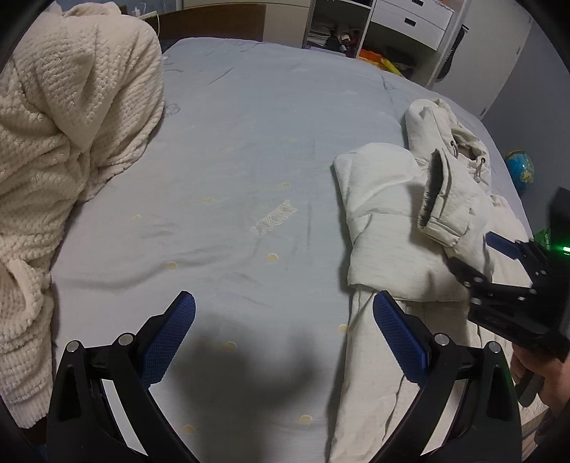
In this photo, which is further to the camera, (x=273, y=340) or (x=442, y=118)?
(x=442, y=118)

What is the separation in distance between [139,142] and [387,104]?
632mm

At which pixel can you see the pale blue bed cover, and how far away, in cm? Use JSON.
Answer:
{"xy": [232, 150], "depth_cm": 35.0}

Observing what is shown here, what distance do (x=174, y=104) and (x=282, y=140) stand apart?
317mm

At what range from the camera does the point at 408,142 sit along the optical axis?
426mm

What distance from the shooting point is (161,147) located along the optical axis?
352mm

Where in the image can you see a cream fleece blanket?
(64, 142)

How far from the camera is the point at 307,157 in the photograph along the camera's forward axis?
0.35 meters

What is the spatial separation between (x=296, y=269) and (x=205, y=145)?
0.27 m

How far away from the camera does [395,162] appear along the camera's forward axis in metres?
0.33

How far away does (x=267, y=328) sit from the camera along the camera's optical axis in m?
0.22

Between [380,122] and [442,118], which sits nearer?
[442,118]

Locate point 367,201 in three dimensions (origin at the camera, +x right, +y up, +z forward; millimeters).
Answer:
(105, 40, 262)

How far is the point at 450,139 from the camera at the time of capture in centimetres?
33.0

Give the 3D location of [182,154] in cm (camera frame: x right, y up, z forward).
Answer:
(-18.2, 14.0, 34.3)

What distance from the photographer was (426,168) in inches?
13.62

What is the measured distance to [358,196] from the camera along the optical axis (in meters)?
0.27

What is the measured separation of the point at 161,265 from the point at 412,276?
299 mm

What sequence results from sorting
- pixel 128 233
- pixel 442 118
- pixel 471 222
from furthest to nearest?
1. pixel 442 118
2. pixel 128 233
3. pixel 471 222
